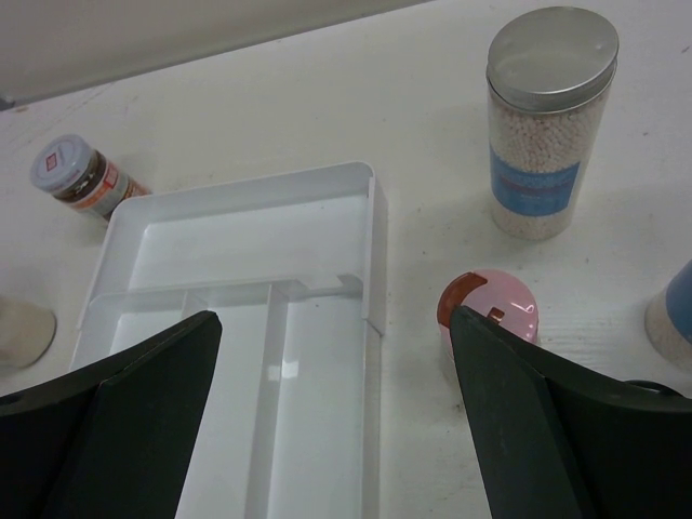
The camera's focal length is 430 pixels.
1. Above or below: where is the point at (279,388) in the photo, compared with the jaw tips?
Below.
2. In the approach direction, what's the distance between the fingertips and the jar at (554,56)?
Roughly 0.120 m.
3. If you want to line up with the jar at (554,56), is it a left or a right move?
Right.
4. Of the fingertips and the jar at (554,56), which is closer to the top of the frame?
The jar at (554,56).
